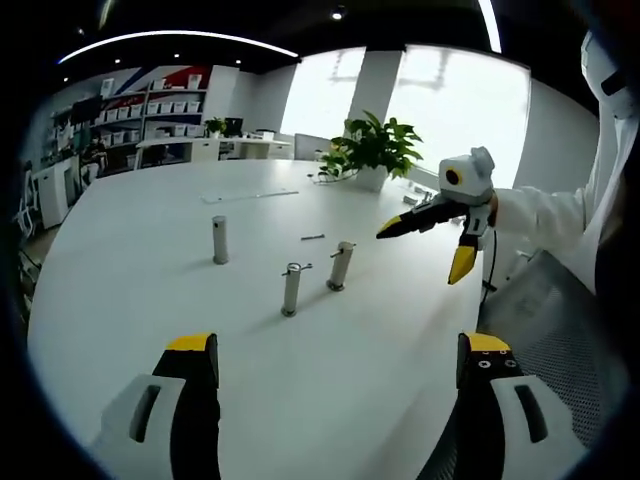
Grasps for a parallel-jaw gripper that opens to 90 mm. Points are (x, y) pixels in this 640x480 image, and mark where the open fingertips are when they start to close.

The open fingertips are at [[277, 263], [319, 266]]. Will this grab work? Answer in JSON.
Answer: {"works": false, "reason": "misses"}

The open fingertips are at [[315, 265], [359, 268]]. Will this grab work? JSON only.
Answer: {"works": true}

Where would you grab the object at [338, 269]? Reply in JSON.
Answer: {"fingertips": [[314, 262], [360, 268]]}

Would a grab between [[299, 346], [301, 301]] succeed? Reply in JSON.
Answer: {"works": false, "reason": "misses"}

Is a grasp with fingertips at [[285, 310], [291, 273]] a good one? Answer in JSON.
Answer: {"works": true}

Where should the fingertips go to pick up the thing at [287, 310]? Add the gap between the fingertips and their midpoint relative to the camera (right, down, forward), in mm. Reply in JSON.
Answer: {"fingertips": [[279, 279], [299, 301]], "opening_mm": 37, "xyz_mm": [-46, 47, 211]}

